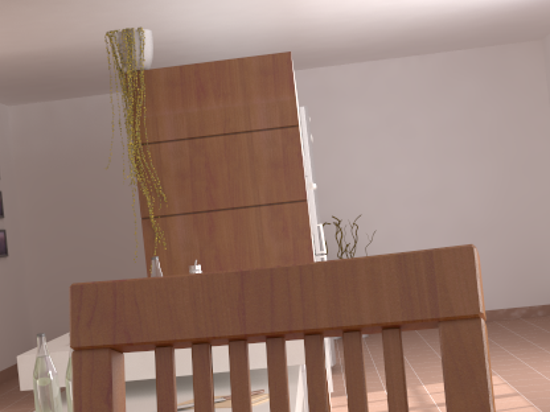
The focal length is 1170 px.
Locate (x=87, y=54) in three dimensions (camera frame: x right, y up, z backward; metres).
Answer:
(-1.39, 1.13, -8.64)

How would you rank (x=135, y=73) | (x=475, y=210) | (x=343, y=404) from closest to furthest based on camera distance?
(x=135, y=73)
(x=343, y=404)
(x=475, y=210)

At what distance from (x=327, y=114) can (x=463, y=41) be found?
1.41 metres

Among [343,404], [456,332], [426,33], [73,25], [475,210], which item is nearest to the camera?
[456,332]

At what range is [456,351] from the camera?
35.0 inches

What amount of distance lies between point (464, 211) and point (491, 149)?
2.02 ft

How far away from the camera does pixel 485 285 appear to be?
10927 mm

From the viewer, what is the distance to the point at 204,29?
26.8ft

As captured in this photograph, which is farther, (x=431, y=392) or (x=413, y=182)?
(x=413, y=182)

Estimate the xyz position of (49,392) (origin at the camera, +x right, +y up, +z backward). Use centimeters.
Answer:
(-58, -48, -296)

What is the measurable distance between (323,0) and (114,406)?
22.6 ft

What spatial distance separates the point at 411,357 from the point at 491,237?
246 cm

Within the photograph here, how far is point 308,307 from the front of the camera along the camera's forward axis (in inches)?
36.5

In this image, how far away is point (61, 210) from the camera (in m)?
11.1

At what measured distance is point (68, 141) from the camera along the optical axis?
1107 centimetres

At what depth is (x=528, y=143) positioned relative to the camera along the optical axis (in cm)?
1093

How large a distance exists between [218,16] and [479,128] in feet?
12.9

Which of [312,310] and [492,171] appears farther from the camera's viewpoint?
[492,171]

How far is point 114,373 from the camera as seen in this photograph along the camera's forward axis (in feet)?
3.13

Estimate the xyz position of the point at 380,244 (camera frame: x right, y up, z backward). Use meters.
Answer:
(0.96, -0.36, -10.96)

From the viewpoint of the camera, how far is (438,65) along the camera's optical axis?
11.0 metres

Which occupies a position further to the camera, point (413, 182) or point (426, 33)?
point (413, 182)

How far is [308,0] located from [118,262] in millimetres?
4272
